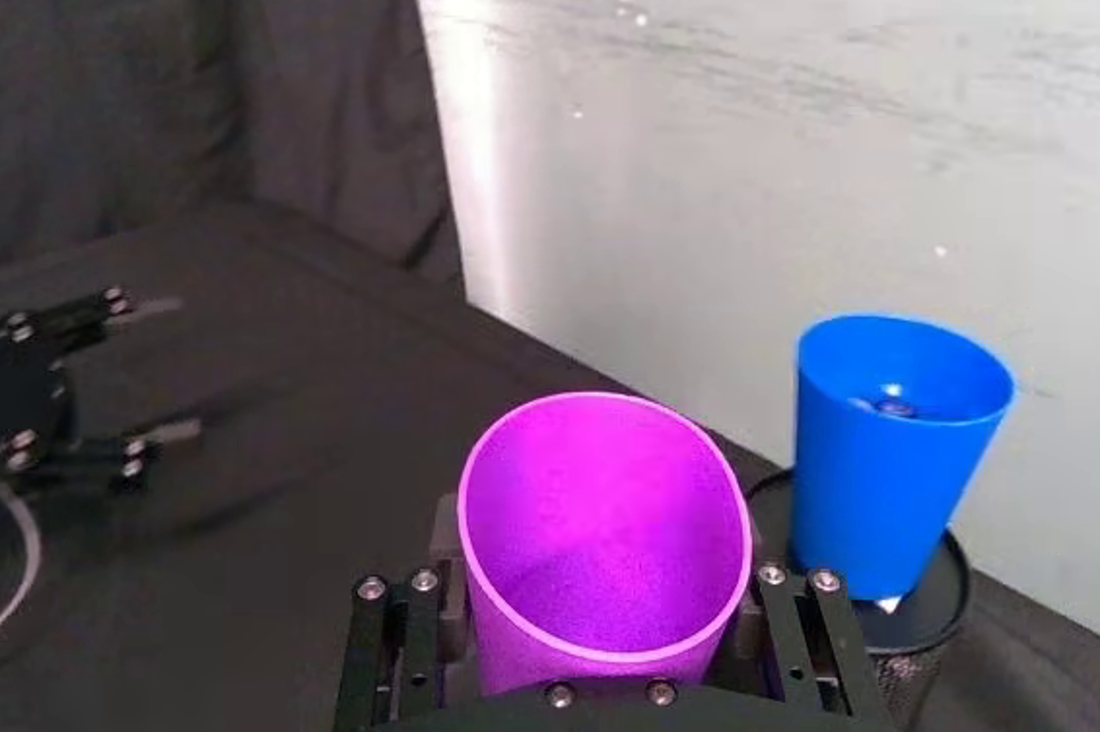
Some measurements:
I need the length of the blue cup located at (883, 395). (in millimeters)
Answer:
Roughly 93 millimeters
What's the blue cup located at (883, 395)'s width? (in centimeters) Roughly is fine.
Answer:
Roughly 5 centimeters
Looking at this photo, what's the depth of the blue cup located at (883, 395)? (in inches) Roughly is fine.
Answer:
Roughly 11 inches
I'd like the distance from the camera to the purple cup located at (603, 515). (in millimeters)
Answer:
Roughly 171 millimeters
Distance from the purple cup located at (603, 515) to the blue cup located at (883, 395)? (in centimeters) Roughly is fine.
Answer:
Roughly 15 centimeters
